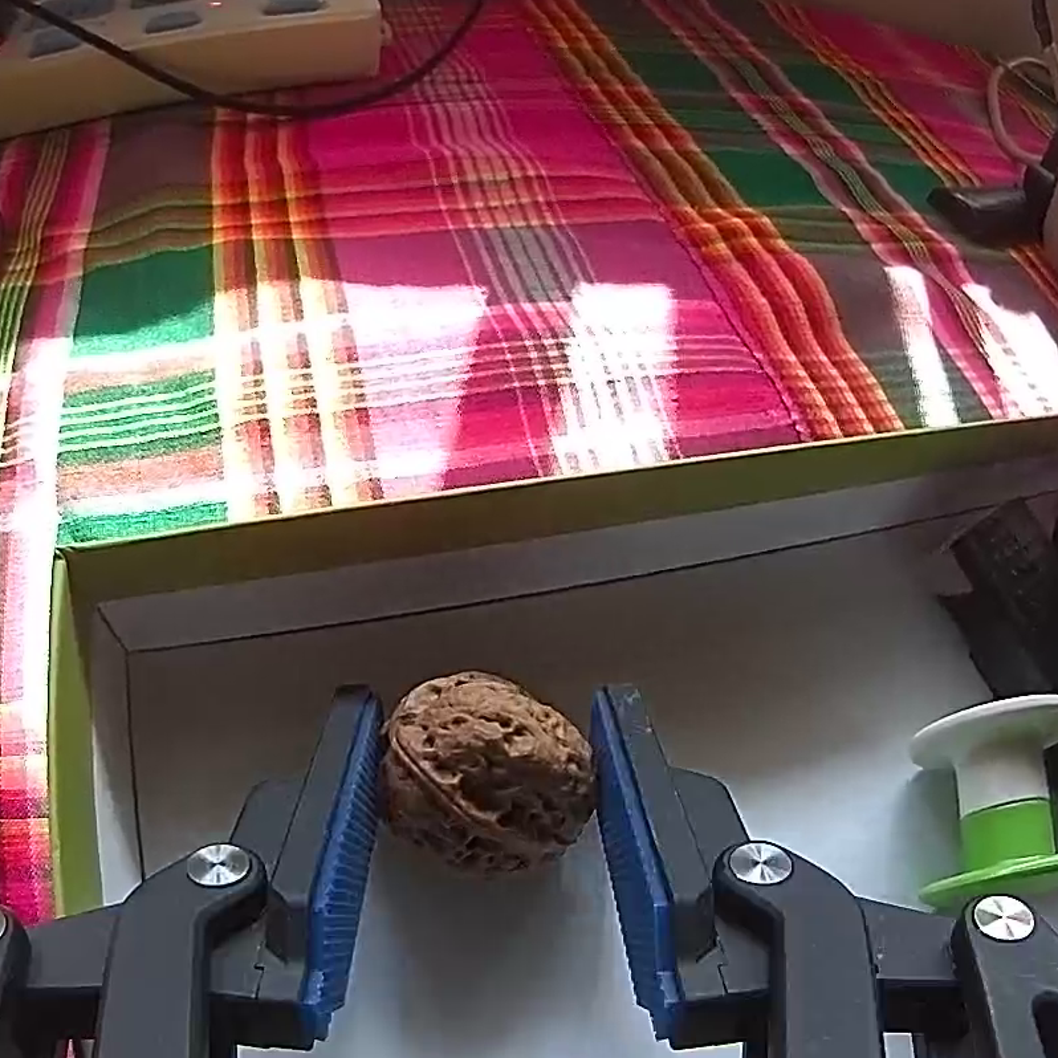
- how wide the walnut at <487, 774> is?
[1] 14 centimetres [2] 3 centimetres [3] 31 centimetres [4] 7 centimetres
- 2
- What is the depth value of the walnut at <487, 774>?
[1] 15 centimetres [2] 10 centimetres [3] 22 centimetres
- 2
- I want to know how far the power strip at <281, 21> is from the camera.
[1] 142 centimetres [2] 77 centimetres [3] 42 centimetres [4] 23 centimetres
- 4
